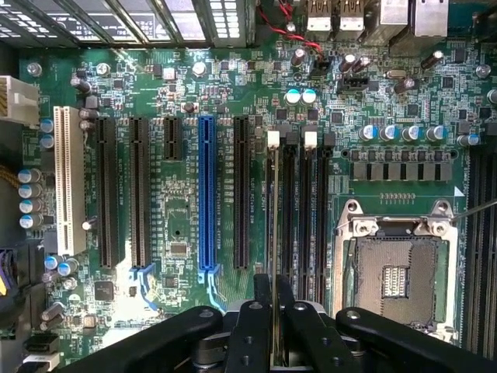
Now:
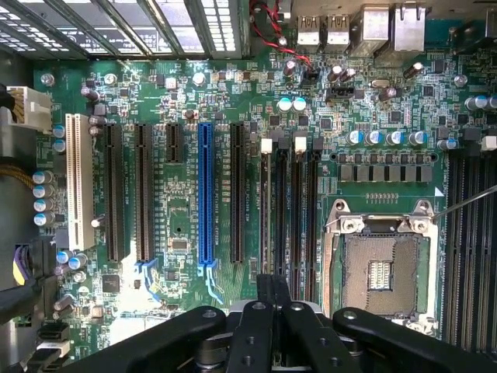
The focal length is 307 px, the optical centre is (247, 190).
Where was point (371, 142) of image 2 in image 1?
[386, 138]
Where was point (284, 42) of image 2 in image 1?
[292, 28]
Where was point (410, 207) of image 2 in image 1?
[428, 208]
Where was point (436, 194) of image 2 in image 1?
[456, 194]
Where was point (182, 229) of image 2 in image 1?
[181, 232]
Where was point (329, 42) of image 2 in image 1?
[342, 28]
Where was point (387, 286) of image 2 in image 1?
[402, 293]
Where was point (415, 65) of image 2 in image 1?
[435, 54]
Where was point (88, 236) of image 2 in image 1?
[79, 240]
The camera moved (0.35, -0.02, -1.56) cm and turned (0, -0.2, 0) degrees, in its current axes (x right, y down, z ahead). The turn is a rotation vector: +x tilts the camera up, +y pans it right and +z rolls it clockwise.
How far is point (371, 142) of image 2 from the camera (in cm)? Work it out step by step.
Same point in image 1: (386, 138)
Lens distortion: small
Without the rotation = (386, 138) rotated by (0, 0.2, 0) degrees = (387, 138)
Disparity in x = 387 - 371 = 16 px
Pixels from centre = 387 - 247 = 140 px
Depth = (focal length · move right - pixels from centre · move ahead) / disparity = (307 · 0.35 - 140 · (-1.56)) / 16 = (107.45 - (-218.4)) / 16 = 325.85 / 16 = 20.4 cm
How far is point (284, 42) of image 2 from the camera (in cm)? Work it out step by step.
Same point in image 1: (292, 28)
Lens distortion: small
Without the rotation = (292, 28) rotated by (0, 0.2, 0) degrees = (293, 28)
Disparity in y = 28 - 42 = -14 px
Pixels from centre = 28 - 190 = -162 px
Depth = (focal length · move down - pixels from centre · move ahead) / disparity = (307 · (-0.02) - (-162) · (-1.56)) / (-14) = (-6.14 - 252.72) / (-14) = -258.86 / (-14) = 18.5 cm
